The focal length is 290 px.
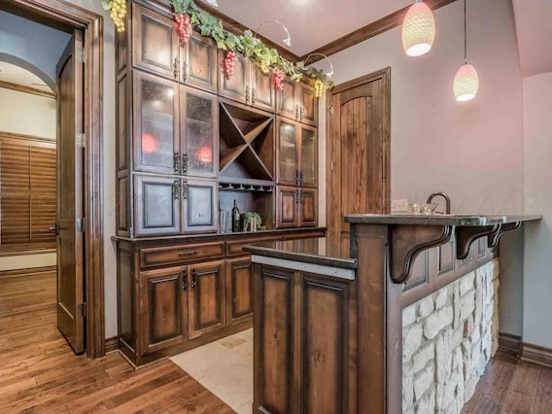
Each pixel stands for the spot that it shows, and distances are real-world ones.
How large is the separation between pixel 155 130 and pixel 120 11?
2.78ft

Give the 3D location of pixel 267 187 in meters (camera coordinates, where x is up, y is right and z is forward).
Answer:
(0.23, -0.09, 3.40)

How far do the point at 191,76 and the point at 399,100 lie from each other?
2158mm

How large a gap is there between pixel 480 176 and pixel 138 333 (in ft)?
10.3

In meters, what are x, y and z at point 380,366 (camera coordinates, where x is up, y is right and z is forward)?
(-0.59, 0.38, 1.06)

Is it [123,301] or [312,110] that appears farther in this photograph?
[312,110]

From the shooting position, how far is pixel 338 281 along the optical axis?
3.92ft

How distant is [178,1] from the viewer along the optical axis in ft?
7.82

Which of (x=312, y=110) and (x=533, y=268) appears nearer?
(x=533, y=268)

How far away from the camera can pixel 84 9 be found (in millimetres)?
2382

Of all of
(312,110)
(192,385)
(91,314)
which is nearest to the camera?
(192,385)

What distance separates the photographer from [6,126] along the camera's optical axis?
16.4 ft

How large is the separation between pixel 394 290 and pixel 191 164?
2067mm

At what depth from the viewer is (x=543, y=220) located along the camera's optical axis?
86.5 inches

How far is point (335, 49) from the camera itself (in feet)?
12.3

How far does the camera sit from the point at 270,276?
1489 mm

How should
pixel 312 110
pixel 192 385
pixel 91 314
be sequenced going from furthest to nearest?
pixel 312 110 > pixel 91 314 > pixel 192 385

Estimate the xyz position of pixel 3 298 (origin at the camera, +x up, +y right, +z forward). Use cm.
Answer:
(-117, -346, 389)

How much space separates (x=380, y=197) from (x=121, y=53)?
2.83m

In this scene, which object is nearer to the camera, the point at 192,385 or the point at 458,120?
the point at 192,385

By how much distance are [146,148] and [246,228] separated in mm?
1310

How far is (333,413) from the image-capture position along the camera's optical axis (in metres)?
1.22

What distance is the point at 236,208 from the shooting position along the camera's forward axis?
10.7 feet
